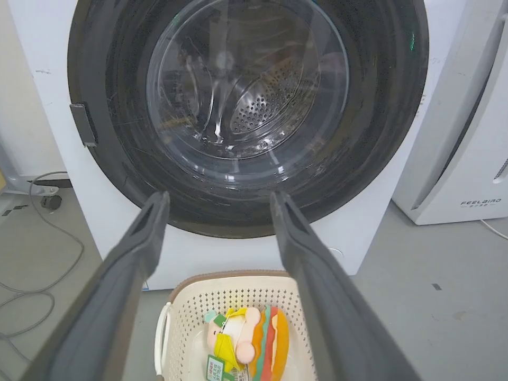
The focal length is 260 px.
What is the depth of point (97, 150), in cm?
38.7
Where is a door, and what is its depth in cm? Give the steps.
Position in the image: (386, 121)
Edge pixels: (88, 119), (412, 119)
Size in the image = 412 - 88 = 324 px
Actual size ≈ 46.9 cm
Depth = focal length × actual size / size in the image = 260 × 46.9 / 324 = 37.6 cm
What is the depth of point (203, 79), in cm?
40.4
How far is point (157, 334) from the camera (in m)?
0.40
